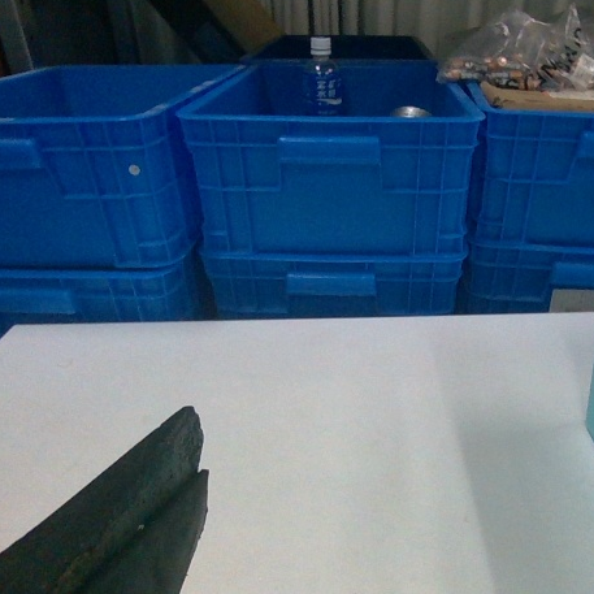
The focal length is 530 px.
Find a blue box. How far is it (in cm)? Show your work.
Pixel: (364, 183)
Edges: (195, 159), (469, 159)
Span in pixels = 469 - 195 = 274 px
Real span ≈ 29.1 cm
Distance from the camera = focal length · real span / span in pixels = 530 · 29.1 / 274 = 56.3 cm
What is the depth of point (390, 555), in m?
0.35
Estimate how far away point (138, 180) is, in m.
0.52
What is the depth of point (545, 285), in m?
0.67
